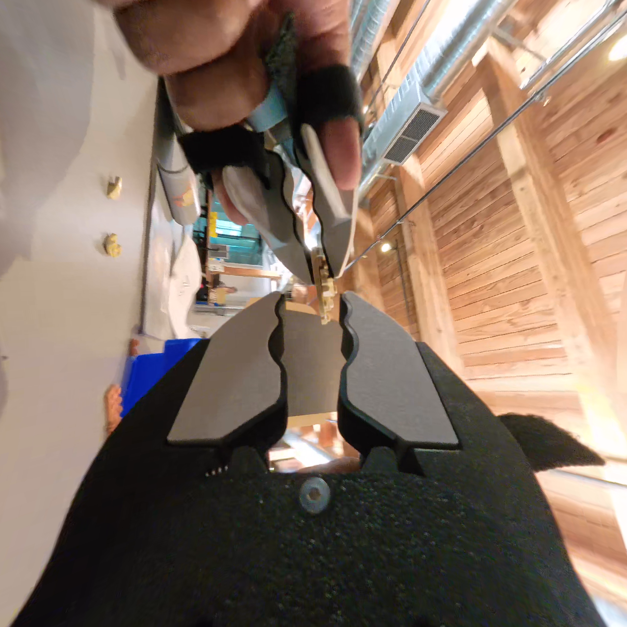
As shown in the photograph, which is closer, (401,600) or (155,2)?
(401,600)

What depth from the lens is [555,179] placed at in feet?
6.843

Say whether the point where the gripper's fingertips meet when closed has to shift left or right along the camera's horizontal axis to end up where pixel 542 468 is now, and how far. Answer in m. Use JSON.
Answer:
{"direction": "right", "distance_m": 0.077}

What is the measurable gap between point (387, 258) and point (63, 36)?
4.358 m

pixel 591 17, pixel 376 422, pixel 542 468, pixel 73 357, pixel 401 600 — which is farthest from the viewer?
pixel 591 17

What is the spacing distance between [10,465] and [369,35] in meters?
5.646

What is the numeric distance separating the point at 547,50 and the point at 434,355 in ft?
11.911

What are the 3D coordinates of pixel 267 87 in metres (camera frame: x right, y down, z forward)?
(-0.019, -0.093, 0.109)

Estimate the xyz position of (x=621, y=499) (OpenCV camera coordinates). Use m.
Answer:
(1.678, 1.011, 1.433)

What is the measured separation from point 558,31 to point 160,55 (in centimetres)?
364.4

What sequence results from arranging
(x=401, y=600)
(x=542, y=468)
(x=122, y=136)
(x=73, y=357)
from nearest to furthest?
(x=401, y=600), (x=542, y=468), (x=73, y=357), (x=122, y=136)

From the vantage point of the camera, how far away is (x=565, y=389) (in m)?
2.029

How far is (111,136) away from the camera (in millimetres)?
184

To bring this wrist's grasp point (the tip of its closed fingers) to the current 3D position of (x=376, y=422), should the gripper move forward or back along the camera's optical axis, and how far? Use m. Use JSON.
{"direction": "back", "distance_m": 0.077}

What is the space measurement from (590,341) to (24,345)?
2388 mm

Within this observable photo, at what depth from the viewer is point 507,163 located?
212.3 cm

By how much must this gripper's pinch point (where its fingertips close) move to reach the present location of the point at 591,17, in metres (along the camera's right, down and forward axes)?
(2.019, -2.142, 1.766)

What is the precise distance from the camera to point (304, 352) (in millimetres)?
748

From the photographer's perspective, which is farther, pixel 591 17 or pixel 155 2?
pixel 591 17

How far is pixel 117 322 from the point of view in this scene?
208 mm

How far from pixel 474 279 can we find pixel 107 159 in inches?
126.25

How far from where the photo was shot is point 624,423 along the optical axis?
4.944 feet

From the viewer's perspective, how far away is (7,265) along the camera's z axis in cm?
9.7

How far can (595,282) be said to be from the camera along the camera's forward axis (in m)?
1.854

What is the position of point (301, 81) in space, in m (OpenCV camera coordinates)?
(-0.005, -0.101, 0.115)

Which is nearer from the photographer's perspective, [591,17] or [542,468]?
[542,468]

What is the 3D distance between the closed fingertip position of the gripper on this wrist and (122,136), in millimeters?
205
